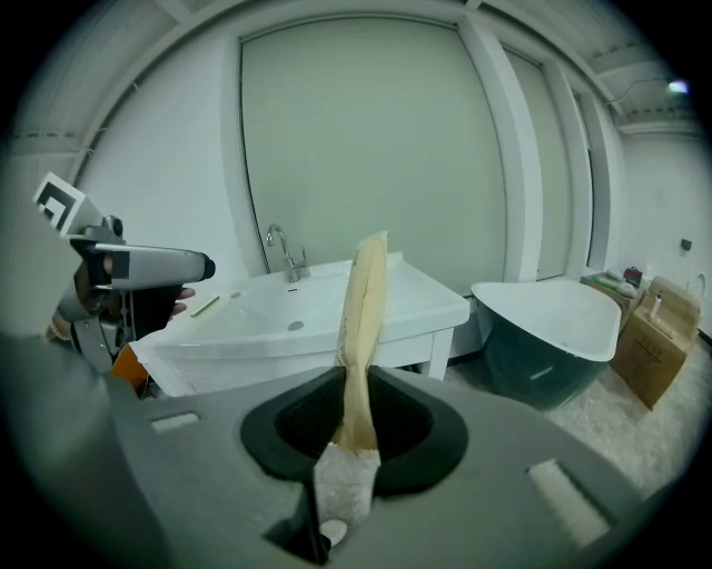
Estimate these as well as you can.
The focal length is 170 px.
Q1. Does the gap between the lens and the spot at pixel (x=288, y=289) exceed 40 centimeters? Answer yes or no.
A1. Yes

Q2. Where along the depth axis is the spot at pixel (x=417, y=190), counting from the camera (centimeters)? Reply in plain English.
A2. That's 79.7 centimeters.

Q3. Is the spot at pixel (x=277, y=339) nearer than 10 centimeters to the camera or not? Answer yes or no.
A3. No

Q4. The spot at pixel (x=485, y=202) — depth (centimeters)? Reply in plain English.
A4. The depth is 81.8 centimeters.

